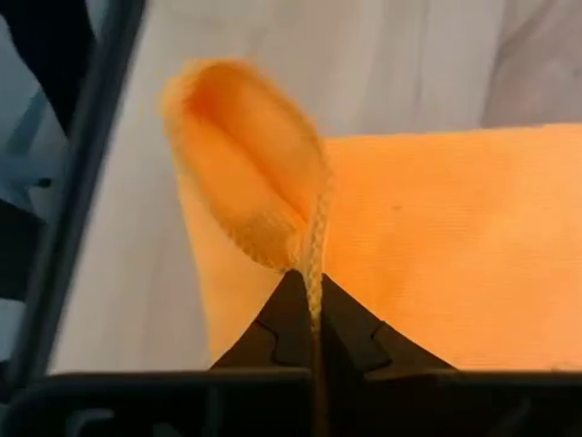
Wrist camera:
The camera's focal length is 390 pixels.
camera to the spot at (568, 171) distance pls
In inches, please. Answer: 5.8 in
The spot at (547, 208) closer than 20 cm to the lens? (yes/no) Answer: Yes
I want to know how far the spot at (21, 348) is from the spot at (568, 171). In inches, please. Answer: 9.1 in
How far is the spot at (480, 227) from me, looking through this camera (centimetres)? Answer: 14.7 cm
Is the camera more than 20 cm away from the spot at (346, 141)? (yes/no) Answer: No
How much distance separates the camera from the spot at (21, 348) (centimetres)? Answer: 16.3 cm
